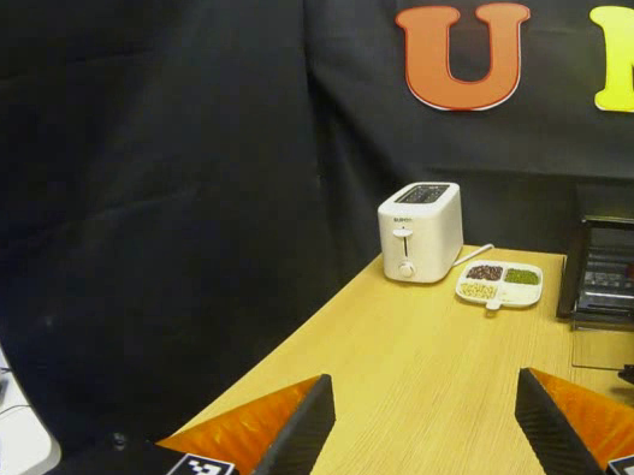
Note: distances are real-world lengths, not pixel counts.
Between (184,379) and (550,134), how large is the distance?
1074 millimetres

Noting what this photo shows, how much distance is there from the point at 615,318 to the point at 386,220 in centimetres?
42.6

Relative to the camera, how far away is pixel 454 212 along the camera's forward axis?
0.713 meters

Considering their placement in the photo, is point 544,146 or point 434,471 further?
point 544,146

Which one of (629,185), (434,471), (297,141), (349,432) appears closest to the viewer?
(434,471)

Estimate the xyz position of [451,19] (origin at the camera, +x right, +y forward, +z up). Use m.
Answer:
(0.271, 0.708, 0.568)

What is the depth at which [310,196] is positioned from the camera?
0.961 metres

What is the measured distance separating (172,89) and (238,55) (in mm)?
171

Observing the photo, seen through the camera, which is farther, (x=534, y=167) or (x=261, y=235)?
(x=261, y=235)

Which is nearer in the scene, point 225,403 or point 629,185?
point 225,403

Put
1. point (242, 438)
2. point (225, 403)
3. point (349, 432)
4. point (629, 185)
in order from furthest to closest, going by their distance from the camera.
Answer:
point (629, 185) → point (225, 403) → point (349, 432) → point (242, 438)

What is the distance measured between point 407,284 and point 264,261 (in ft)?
1.258

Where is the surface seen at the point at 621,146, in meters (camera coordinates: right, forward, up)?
(0.625, 0.598, 0.221)

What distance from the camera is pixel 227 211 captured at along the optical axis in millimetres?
851

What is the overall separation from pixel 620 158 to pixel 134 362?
3.930 feet

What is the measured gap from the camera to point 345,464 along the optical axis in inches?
13.54

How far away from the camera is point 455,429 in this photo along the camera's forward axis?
35.8cm

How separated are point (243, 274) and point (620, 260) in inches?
31.69

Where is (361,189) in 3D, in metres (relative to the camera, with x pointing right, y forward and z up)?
(0.112, 0.975, 0.140)

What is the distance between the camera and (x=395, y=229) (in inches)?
25.93

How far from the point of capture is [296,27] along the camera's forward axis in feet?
2.632

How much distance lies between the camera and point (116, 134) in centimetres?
67.1

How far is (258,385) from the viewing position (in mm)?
484
